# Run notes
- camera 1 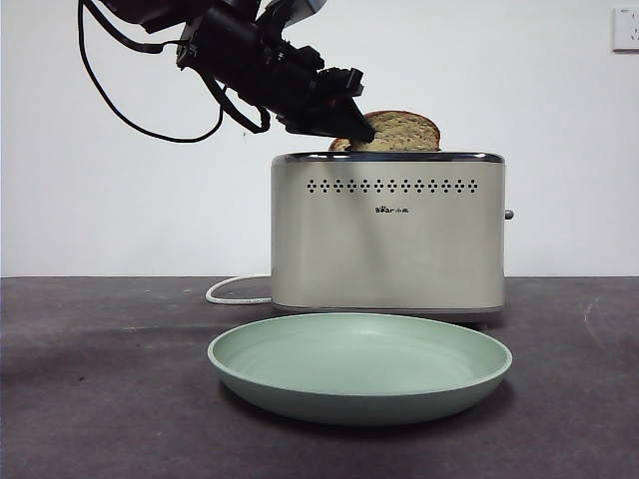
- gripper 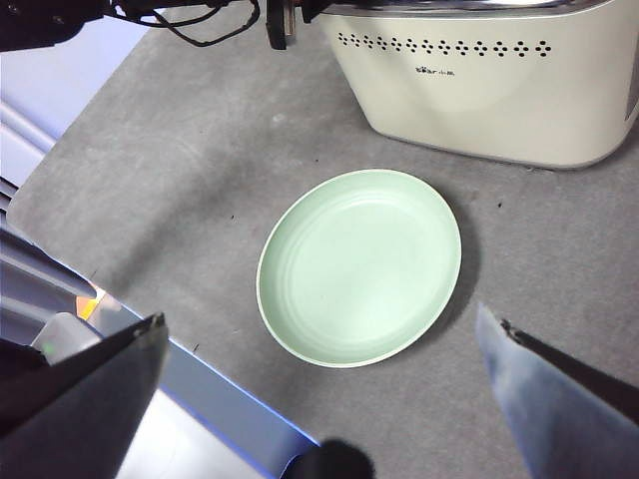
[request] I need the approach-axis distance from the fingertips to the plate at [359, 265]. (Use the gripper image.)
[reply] 27.5 cm
